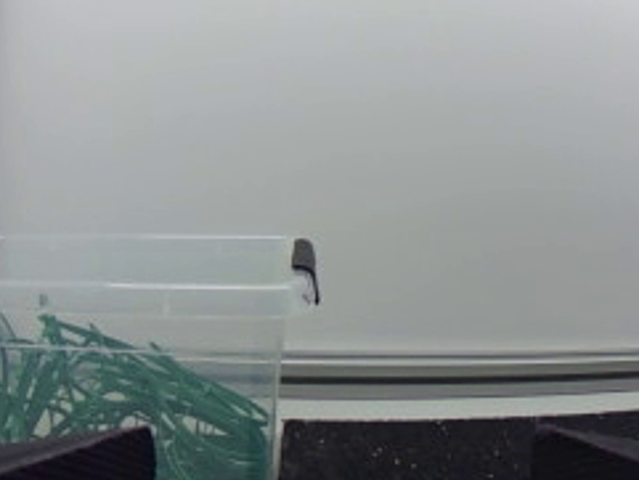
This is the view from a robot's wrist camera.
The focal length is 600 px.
the point at column 369, row 144 distance from lens:
61.1 cm
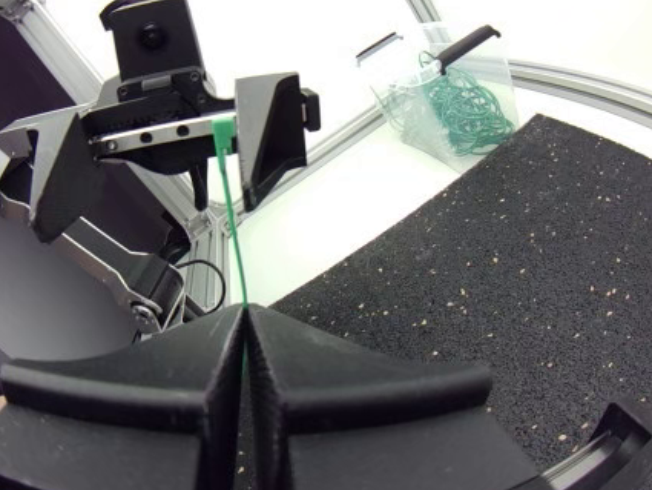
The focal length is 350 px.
the point at column 51, row 350 distance from lens:
110.9 cm
